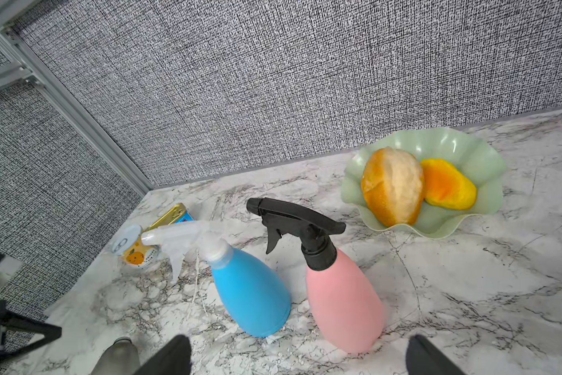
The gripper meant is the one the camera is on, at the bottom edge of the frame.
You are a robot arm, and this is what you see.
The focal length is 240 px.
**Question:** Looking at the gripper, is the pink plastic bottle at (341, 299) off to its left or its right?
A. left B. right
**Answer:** B.

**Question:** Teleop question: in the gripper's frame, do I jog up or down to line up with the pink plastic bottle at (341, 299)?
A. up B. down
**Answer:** B.

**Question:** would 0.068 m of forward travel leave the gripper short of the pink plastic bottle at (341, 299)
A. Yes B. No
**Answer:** A.

